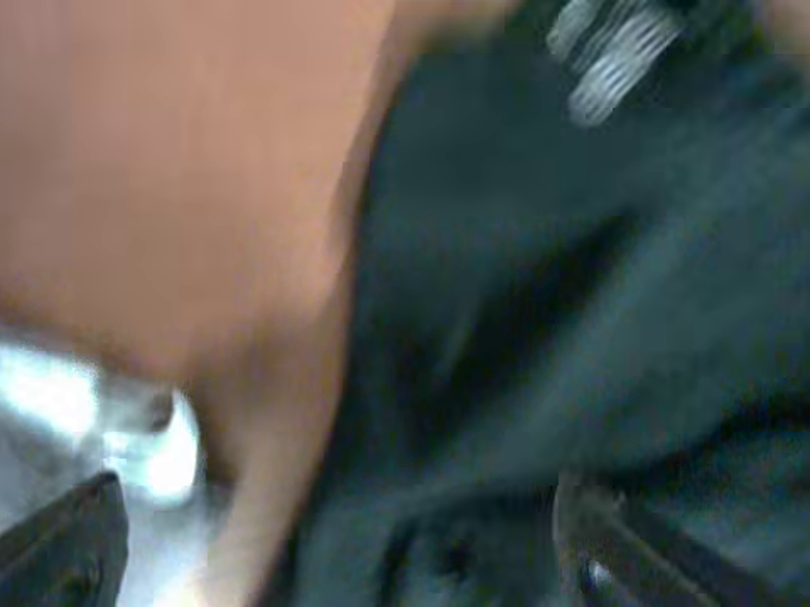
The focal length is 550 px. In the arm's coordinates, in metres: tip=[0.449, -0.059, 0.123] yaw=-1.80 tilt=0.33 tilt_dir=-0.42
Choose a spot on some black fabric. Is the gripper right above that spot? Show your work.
Black fabric: pixel (596, 321)
Spot straight below the gripper: (322, 343)
Error right in the image ≈ 0.116 m
Error up in the image ≈ 0.009 m
Image right, in the arm's axes = (cos(yaw), sin(yaw)) = (cos(-1.80), sin(-1.80)) = (-0.227, -0.974)
Image up, in the arm's axes = (-sin(yaw), cos(yaw)) = (0.974, -0.227)
Move = error right × image right + error up × image up = 0.116 × (-0.227, -0.974) + 0.009 × (0.974, -0.227) = (-0.018, -0.115) m
New position = tip + move = (0.449, -0.059) + (-0.018, -0.115) = (0.431, -0.174) m
Distance to move = √((-0.018)² + (-0.115)²) = 0.116 m
Lined up (within 0.02 m)? 0.116 ≥ 0.02, so no
